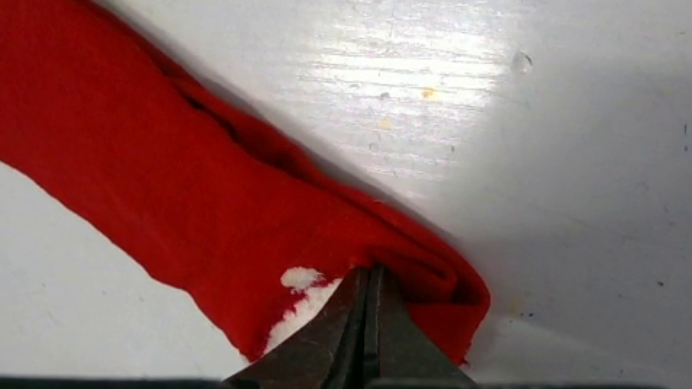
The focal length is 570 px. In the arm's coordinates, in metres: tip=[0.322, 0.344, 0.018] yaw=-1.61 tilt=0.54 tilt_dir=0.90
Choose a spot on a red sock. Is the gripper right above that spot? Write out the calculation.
Red sock: pixel (195, 186)
Spot straight below the gripper: (384, 266)
Offset right in the image ≈ -0.056 m
Offset up in the image ≈ 0.016 m
Image right, in the arm's axes = (cos(yaw), sin(yaw)) = (cos(-1.61), sin(-1.61)) = (-0.039, -0.999)
Image up, in the arm's axes = (-sin(yaw), cos(yaw)) = (0.999, -0.039)
Move = offset right · image right + offset up · image up = -0.056 · (-0.039, -0.999) + 0.016 · (0.999, -0.039) = (0.018, 0.055) m
Goal = tip + move = (0.322, 0.344) + (0.018, 0.055) = (0.340, 0.399) m
Distance to move = √(0.018² + 0.055²) = 0.058 m
Lined up (within 0.02 m)? 0.058 ≥ 0.02, so no
